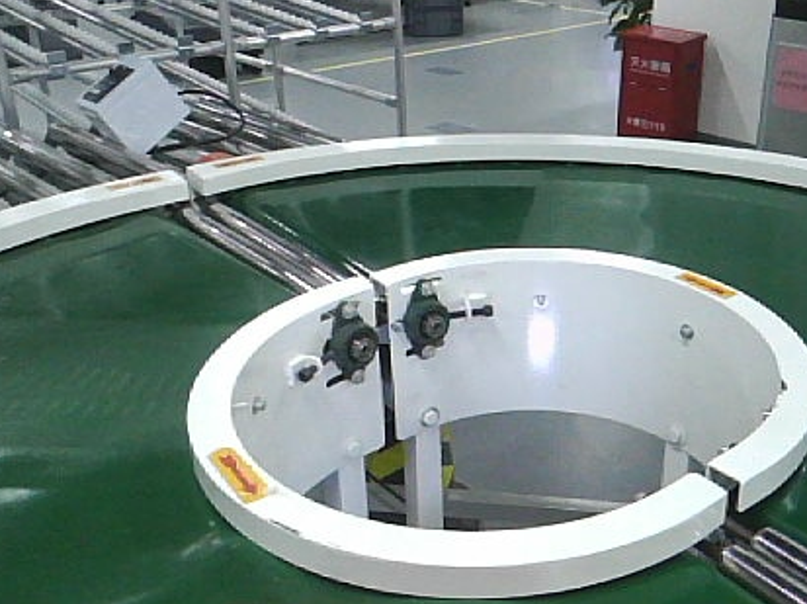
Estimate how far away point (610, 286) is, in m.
1.228
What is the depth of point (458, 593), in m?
0.728
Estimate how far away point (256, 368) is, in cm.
101.5
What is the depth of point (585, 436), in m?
2.429
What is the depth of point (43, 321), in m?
1.196
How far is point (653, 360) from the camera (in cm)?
123.4
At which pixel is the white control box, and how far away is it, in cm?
(135, 100), 190.2 cm
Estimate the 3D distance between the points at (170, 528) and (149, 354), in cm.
32.3
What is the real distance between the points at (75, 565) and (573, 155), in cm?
115.1
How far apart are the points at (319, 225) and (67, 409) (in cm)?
54.5
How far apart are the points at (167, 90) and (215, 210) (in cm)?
49.8
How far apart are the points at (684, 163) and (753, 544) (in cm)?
97.7
